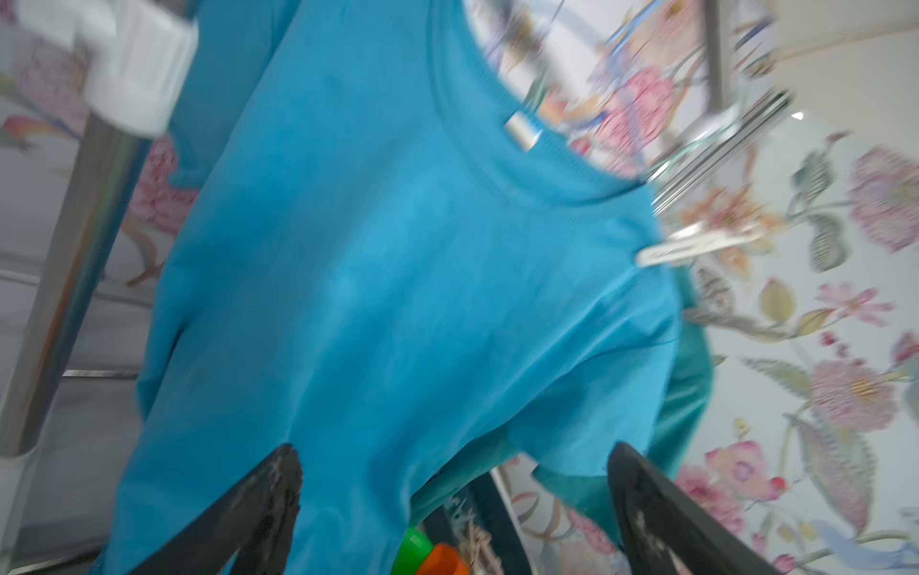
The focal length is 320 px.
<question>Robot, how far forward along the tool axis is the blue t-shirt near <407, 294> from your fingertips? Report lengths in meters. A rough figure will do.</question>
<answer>0.17</answer>
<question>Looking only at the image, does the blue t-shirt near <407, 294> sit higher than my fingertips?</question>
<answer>yes</answer>
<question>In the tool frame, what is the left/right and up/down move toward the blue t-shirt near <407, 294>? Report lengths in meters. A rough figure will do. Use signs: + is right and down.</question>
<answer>[-0.04, 0.04]</answer>
